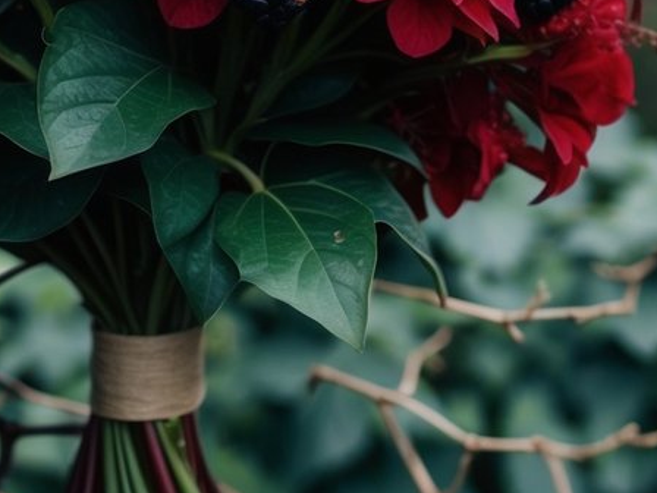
- In this image, is the twine wrap located at column 145, row 374 narrower than 0.017m? (yes/no)
- No
